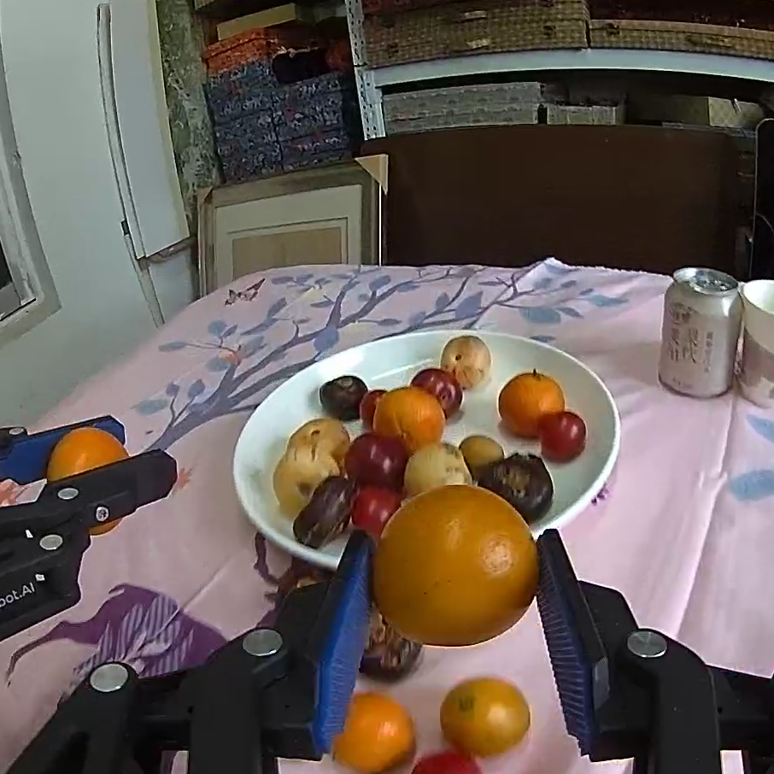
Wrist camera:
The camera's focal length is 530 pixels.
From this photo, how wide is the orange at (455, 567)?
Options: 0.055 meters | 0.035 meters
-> 0.035 meters
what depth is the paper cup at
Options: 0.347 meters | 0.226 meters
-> 0.347 meters
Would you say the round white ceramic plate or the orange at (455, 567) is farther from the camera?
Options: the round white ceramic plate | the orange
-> the round white ceramic plate
